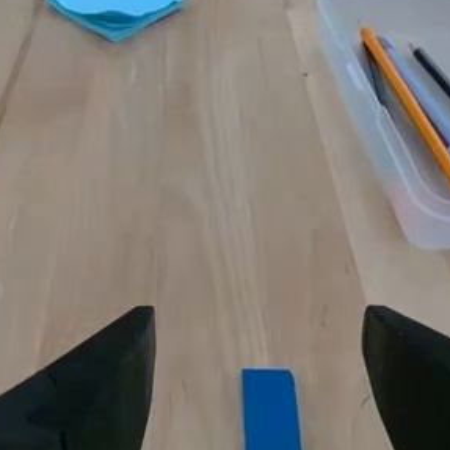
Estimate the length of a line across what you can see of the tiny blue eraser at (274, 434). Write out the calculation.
Actual span ~ 2.0 cm
Edge pixels: (245, 436), (300, 434)
Span in the image = sqrt((300 - 245)**2 + (436 - 434)**2) = 55 px
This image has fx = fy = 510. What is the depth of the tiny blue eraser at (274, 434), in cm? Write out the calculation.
Distance = focal length * actual span / span in the image = 510 * 2.0 / 55 = 18.5 cm
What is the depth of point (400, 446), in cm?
8.9
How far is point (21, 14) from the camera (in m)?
0.370
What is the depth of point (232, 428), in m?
0.190
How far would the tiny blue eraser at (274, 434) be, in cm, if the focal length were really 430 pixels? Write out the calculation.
Distance = focal length * actual span / span in the image = 430 * 2.0 / 55 = 15.6 cm
